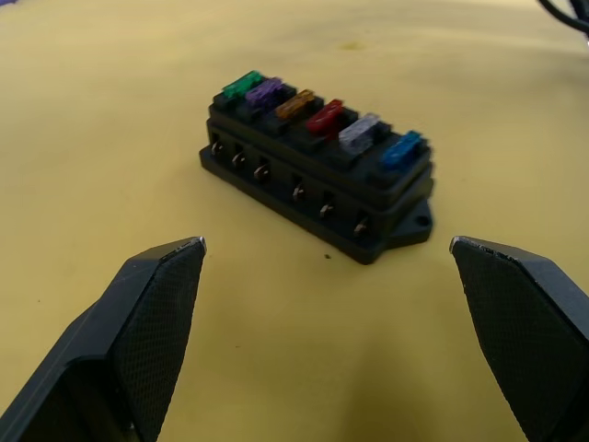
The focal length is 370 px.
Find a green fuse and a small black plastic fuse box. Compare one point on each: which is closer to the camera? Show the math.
Green fuse: at (237, 87), depth ~ 16.1 cm
Small black plastic fuse box: at (328, 166), depth ~ 13.3 cm
Comparison: 13.3 < 16.1
Closer to the camera: small black plastic fuse box
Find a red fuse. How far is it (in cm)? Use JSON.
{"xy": [322, 124], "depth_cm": 14.2}
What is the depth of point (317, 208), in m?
0.145
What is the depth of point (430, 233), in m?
0.137
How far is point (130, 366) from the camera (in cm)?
6.0
